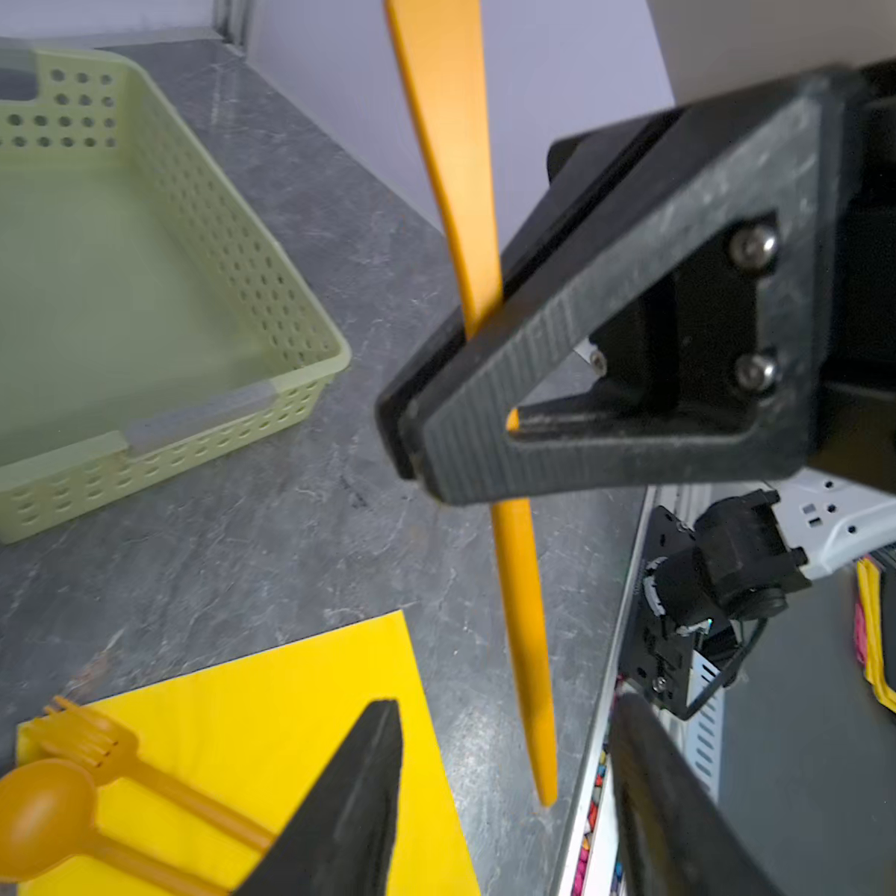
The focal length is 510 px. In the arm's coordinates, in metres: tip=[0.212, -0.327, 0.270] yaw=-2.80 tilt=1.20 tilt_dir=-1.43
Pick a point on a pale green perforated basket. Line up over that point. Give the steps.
Pale green perforated basket: pixel (269, 390)
Spot straight below the gripper: (266, 834)
Offset right in the image ≈ -0.065 m
Offset up in the image ≈ 0.196 m
Image right, in the arm's axes = (cos(yaw), sin(yaw)) = (cos(-2.80), sin(-2.80)) = (-0.942, -0.335)
Image up, in the arm's axes = (-sin(yaw), cos(yaw)) = (0.335, -0.942)
Move = offset right × image right + offset up × image up = -0.065 × (-0.942, -0.335) + 0.196 × (0.335, -0.942) = (0.127, -0.163) m
New position = tip + move = (0.212, -0.327) + (0.127, -0.163) = (0.339, -0.490) m
Length of the move = √(0.127² + (-0.163)²) = 0.207 m
Lined up before the move (within 0.02 m)? 0.207 ≥ 0.02, so no
